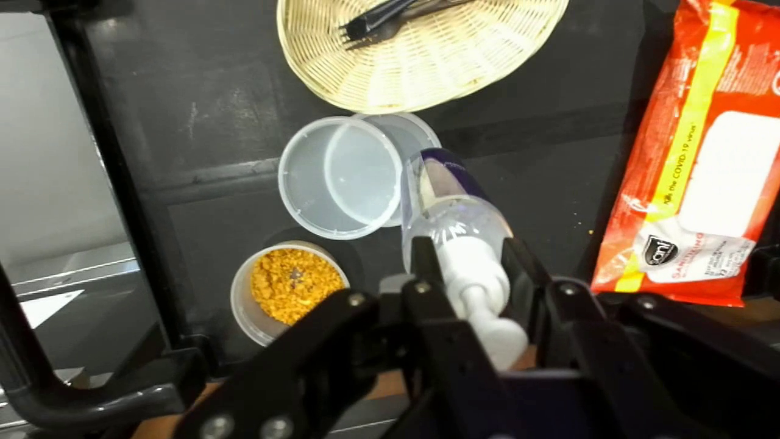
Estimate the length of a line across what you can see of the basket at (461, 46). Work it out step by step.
Physical size: about 19.2 cm
Edges: (285, 57), (529, 57)
Size in the image = 529 - 285 = 244 px
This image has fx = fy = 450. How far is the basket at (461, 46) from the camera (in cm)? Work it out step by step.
Depth = focal length * physical size / size in the image = 450 * 19.2 / 244 = 35.4 cm
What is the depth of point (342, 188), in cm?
43.1
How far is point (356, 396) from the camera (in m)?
0.12
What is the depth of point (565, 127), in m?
0.43
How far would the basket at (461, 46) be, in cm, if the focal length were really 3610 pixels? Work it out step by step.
Depth = focal length * physical size / size in the image = 3610 * 19.2 / 244 = 284.1 cm
